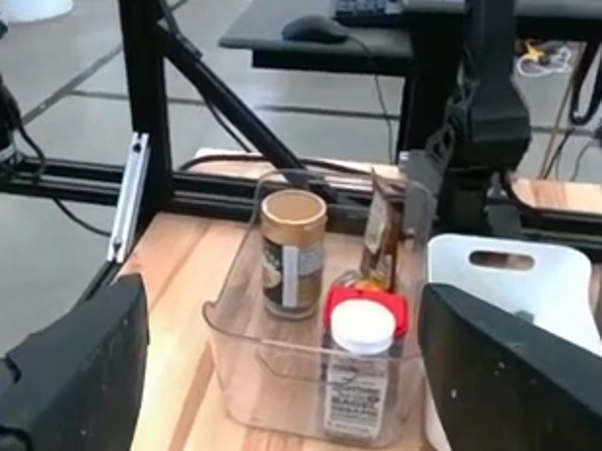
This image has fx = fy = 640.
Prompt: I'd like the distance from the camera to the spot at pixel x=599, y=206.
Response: Looks like 0.828 meters.

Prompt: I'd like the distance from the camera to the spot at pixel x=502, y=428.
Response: Looks like 0.084 meters.

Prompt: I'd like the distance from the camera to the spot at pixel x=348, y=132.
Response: Looks like 2.956 meters.

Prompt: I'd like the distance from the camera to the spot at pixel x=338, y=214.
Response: Looks like 0.735 meters.

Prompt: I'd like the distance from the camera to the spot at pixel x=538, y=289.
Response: Looks like 0.625 meters.

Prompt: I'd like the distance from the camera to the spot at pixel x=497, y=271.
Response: Looks like 0.628 meters.

